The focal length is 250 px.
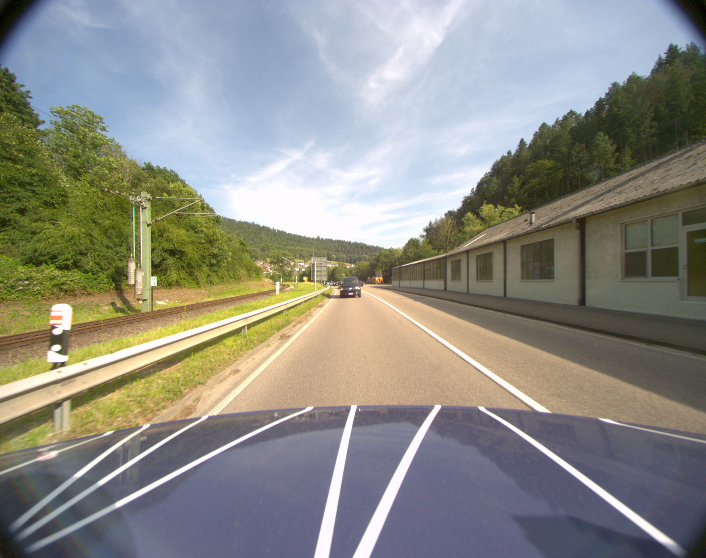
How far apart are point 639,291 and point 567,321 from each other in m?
2.76

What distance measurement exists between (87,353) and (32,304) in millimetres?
14444

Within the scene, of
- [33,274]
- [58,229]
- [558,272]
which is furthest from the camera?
[58,229]

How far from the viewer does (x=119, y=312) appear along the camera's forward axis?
1749cm

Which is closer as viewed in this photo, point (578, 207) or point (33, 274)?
point (578, 207)

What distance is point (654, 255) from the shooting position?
7.85m

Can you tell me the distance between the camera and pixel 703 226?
6.72m

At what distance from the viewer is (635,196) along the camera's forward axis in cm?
875

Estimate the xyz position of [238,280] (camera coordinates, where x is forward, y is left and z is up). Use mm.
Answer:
(50719, 23745, 260)

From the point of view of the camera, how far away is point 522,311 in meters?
10.6

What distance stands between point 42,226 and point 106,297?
6.69 meters

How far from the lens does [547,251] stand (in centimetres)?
1419

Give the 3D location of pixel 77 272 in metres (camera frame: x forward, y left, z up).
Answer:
(19.56, 21.83, 0.73)

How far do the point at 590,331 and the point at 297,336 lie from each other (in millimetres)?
8195

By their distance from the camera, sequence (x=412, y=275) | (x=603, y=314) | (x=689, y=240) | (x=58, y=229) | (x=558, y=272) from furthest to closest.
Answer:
(x=412, y=275) > (x=58, y=229) > (x=558, y=272) > (x=603, y=314) > (x=689, y=240)

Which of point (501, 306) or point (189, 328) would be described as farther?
point (501, 306)

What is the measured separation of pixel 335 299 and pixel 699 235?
18.8 meters

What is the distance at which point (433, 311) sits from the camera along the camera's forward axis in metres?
12.2

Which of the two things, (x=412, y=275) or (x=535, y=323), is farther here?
(x=412, y=275)

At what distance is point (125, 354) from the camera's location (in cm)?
513

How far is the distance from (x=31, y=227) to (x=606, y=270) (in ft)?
114

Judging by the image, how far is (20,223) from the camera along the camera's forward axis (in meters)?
19.8

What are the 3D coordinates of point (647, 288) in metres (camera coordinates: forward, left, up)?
(7.98, -9.43, -0.20)
